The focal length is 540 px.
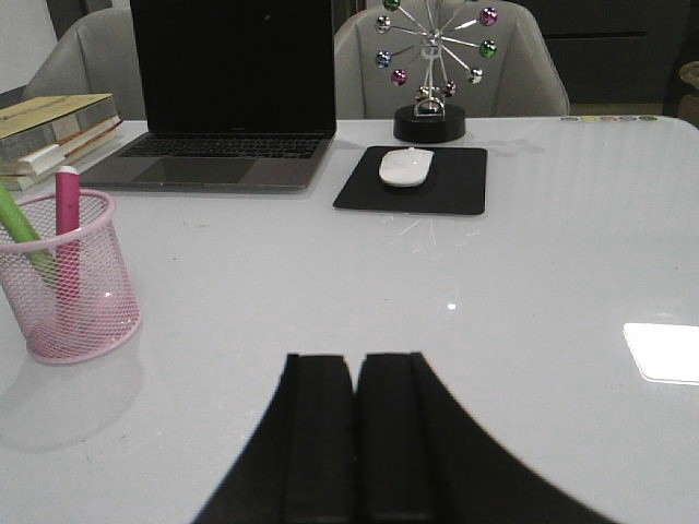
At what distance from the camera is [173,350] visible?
39.5cm

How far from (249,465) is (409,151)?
1.995ft

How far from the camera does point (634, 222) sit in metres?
0.53

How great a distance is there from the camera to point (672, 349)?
369 millimetres

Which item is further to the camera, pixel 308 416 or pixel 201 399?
pixel 201 399

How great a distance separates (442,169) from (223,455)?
461 millimetres

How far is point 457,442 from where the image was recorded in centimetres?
8.4

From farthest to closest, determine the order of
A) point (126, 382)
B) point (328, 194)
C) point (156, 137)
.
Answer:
point (156, 137) > point (328, 194) > point (126, 382)

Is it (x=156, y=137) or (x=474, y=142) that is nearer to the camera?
(x=474, y=142)

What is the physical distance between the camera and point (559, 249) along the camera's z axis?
493 millimetres

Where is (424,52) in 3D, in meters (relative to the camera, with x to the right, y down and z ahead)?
(0.106, -0.267, 0.732)

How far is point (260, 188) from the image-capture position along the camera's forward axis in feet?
2.10

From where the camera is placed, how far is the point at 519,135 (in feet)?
2.53

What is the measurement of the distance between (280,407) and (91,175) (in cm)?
68.7

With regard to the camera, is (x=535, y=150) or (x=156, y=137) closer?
(x=535, y=150)

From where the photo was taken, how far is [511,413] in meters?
0.33

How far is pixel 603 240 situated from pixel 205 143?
0.54m

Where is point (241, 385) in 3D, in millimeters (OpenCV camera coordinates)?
(-69, 91, 359)

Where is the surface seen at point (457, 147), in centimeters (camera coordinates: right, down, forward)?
(15.2, -13.9, 73.9)

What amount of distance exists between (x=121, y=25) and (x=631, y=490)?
1.26m

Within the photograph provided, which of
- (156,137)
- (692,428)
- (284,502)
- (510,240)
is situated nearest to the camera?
(284,502)

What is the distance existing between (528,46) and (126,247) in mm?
745

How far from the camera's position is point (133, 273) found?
0.49m
